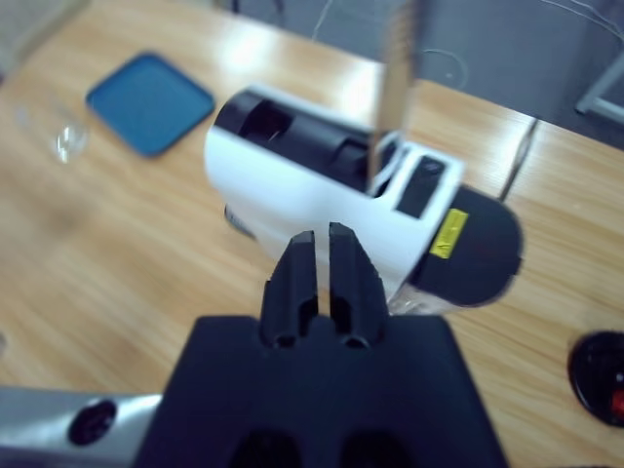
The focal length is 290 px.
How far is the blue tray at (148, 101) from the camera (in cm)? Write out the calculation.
Real span ≈ 16.9 cm
Edge pixels: (117, 134), (180, 72)
Apparent span = √((180 − 117)² + (134 − 72)²) = 88 px
Depth = focal length × real span / apparent span = 290 × 16.9 / 88 = 55.7 cm
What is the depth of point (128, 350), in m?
0.383
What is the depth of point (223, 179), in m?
0.245
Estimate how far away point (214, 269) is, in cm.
41.7
